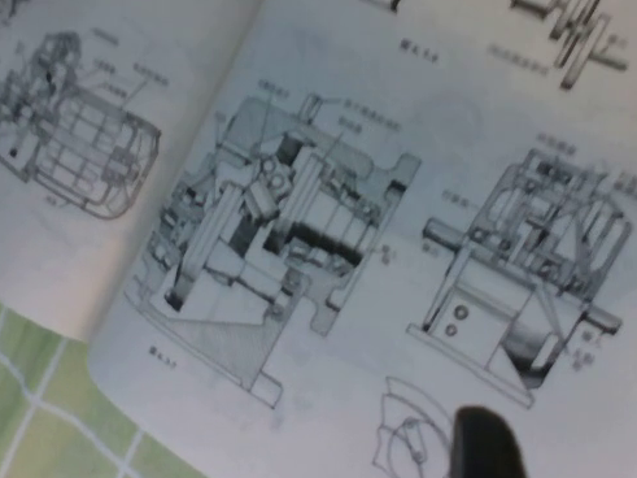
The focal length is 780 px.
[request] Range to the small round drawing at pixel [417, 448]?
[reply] Close to 20.3 cm.
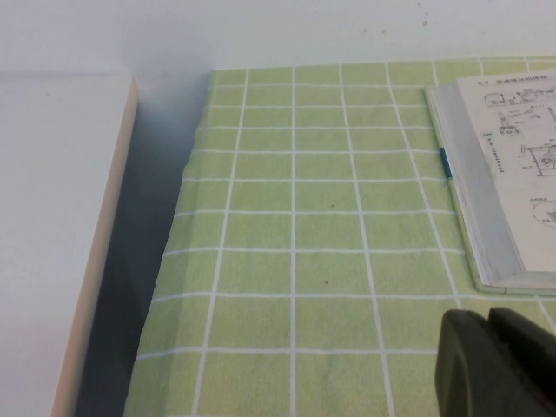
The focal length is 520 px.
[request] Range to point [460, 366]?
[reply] Close to 9.5 cm.
